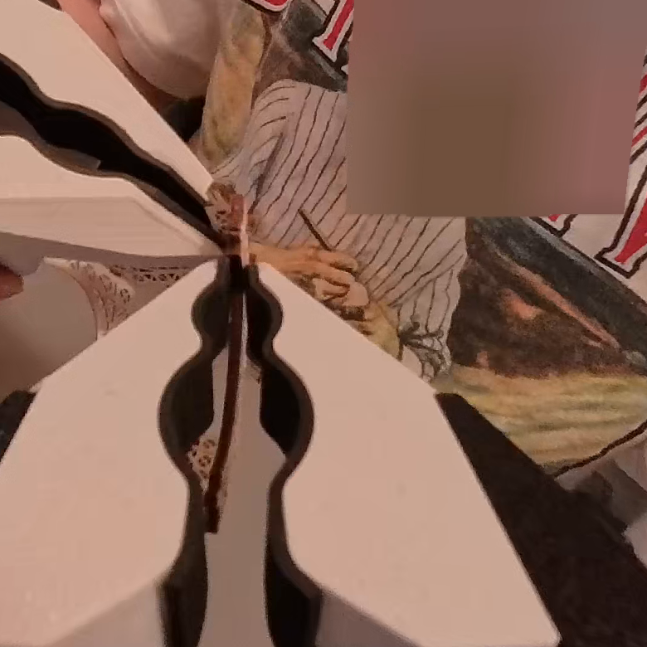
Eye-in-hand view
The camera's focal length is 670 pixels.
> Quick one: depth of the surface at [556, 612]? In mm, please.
About 70 mm from the camera.
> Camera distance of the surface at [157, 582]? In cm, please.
6.7 cm or so.
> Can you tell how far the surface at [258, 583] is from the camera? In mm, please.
256 mm or so.
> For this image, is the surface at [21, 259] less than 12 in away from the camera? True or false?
true
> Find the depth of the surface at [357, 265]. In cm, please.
It's roughly 36.3 cm from the lens.
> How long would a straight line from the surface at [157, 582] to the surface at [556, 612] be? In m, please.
It comes to 0.041 m.
